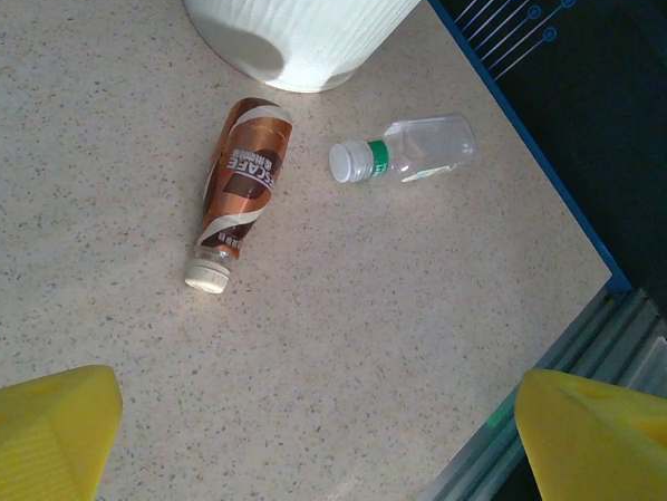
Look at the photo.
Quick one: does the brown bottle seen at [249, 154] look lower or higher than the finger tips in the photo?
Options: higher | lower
higher
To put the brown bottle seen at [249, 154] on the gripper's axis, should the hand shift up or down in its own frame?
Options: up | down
down
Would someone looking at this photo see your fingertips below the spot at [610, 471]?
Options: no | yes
no
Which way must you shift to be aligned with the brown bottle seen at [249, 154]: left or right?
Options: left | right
left
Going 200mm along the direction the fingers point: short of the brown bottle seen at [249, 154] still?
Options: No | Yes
Yes
